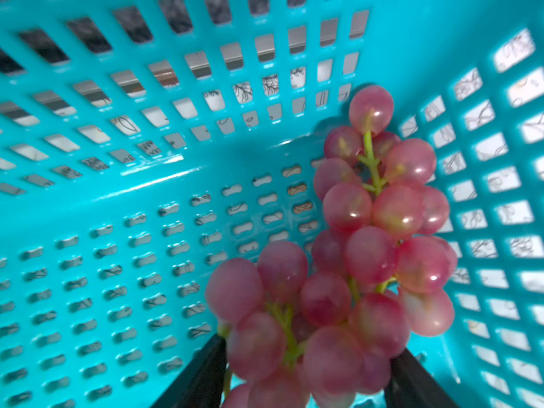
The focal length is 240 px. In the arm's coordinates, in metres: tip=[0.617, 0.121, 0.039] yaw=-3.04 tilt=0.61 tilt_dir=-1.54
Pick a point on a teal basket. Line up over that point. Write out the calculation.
Teal basket: at (85, 76)
Going straight down, the gripper lands at: (301, 346)
Gap right in the picture: about -0.073 m
Gap up in the picture: about 0.088 m
Picture right, in the arm's axes = (cos(yaw), sin(yaw)) = (cos(-3.04), sin(-3.04)) = (-0.995, -0.101)
Picture up, in the arm's axes = (-sin(yaw), cos(yaw)) = (0.101, -0.995)
Move = gap right * picture right + gap up * picture up = -0.073 * (-0.995, -0.101) + 0.088 * (0.101, -0.995) = (0.082, -0.080) m
Target = tip + move = (0.617, 0.121) + (0.082, -0.080) = (0.699, 0.041) m
Length of the move = sqrt(0.082^2 + (-0.080)^2) = 0.115 m
Lined up to begin with (within 0.02 m)? 0.115 >= 0.02, so no
